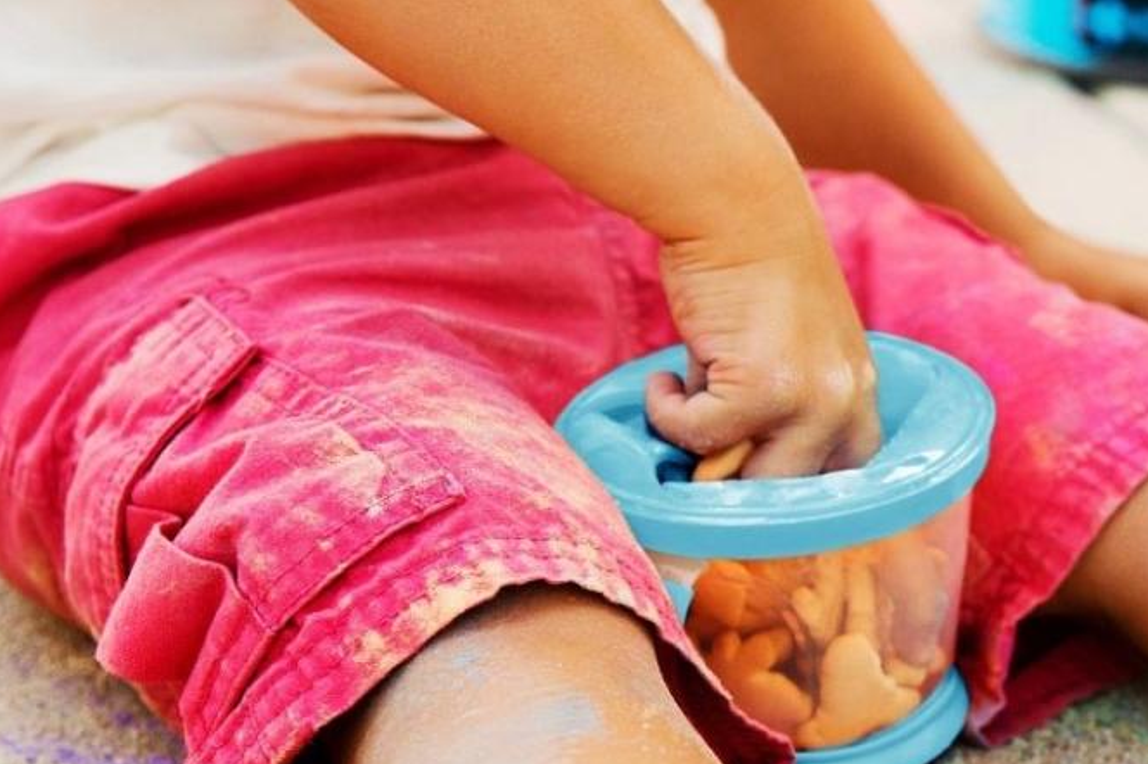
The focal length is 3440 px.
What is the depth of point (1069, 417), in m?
0.772
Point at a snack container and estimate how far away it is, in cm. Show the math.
Position in the image: (816, 564)
Opposite edges: (661, 353), (948, 744)
Span in the image = √((948 - 661)² + (744 - 353)²) = 485 px
Actual span ≈ 10.4 cm
Depth = focal length × actual span / span in the image = 3440 × 10.4 / 485 = 73.8 cm
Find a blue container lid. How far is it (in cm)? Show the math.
Position in the image: (789, 509)
Opposite edges: (599, 477), (986, 446)
Span in the image = √((986 - 599)² + (477 - 446)²) = 388 px
Actual span ≈ 8.2 cm
Depth = focal length × actual span / span in the image = 3440 × 8.2 / 388 = 72.7 cm
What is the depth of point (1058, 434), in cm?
77.0
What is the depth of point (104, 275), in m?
0.773
